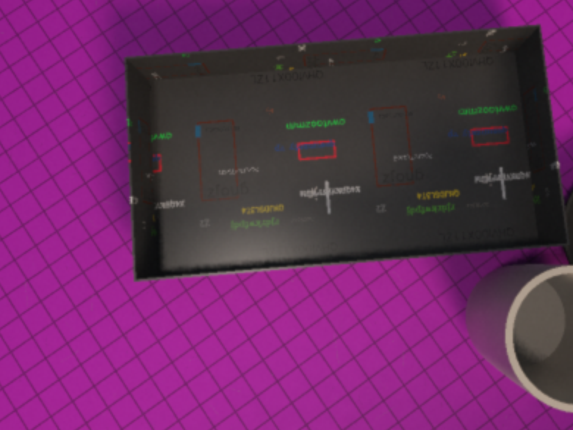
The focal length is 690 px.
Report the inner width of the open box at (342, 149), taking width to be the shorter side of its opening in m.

0.164 m

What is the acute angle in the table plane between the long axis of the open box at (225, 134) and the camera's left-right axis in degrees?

4 degrees

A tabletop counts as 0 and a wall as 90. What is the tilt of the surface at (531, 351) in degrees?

0 degrees

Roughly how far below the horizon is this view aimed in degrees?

86 degrees

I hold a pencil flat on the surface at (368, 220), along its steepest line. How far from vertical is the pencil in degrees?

90 degrees

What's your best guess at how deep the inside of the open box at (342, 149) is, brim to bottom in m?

0.067 m

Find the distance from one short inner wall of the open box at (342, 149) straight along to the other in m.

0.313 m

